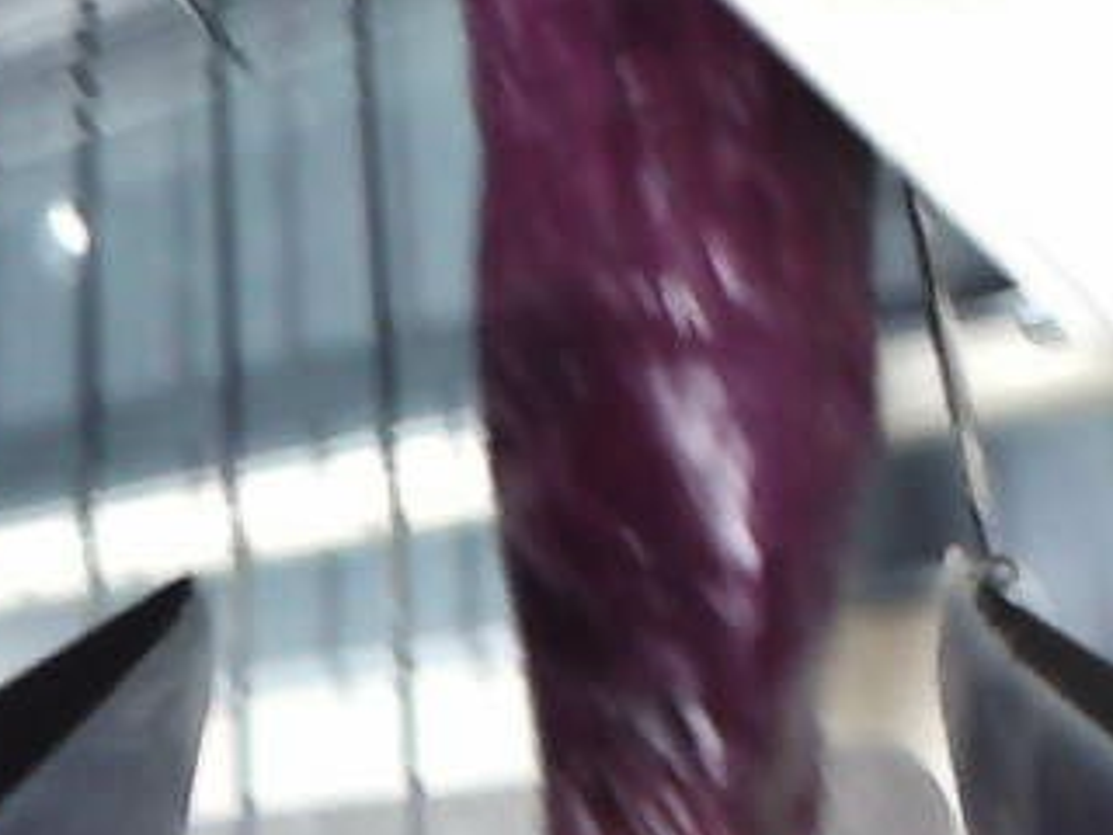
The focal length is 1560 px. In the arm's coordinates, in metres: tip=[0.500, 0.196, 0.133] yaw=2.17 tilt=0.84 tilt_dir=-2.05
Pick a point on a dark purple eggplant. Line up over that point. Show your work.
Dark purple eggplant: at (673, 283)
Going straight down, the gripper lands at: (586, 618)
Error right in the picture: about 0.013 m
Error up in the picture: about 0.025 m
Picture right, in the arm's axes = (cos(yaw), sin(yaw)) = (cos(2.17), sin(2.17)) = (-0.564, 0.826)
Picture up, in the arm's axes = (-sin(yaw), cos(yaw)) = (-0.826, -0.564)
Move = error right * picture right + error up * picture up = 0.013 * (-0.564, 0.826) + 0.025 * (-0.826, -0.564) = (-0.028, -0.003) m
Target = tip + move = (0.500, 0.196) + (-0.028, -0.003) = (0.472, 0.193) m
Distance to move = sqrt((-0.028)^2 + (-0.003)^2) = 0.028 m
Lined up to begin with (within 0.02 m)? 0.028 >= 0.02, so no
